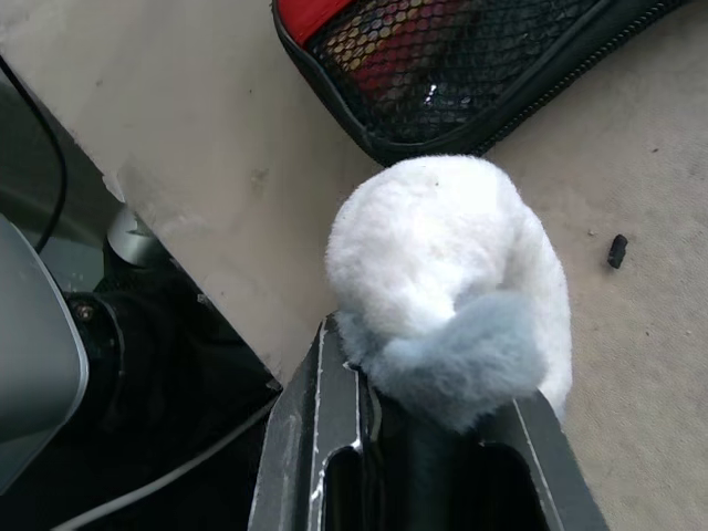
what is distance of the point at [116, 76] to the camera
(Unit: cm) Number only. 22.3
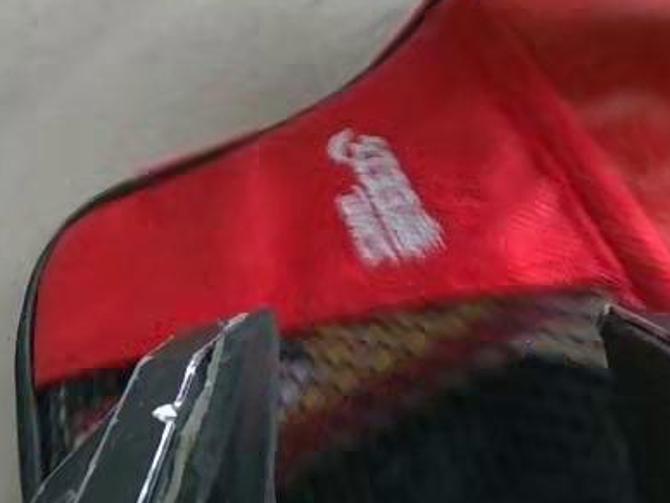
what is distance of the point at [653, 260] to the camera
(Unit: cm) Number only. 11.0
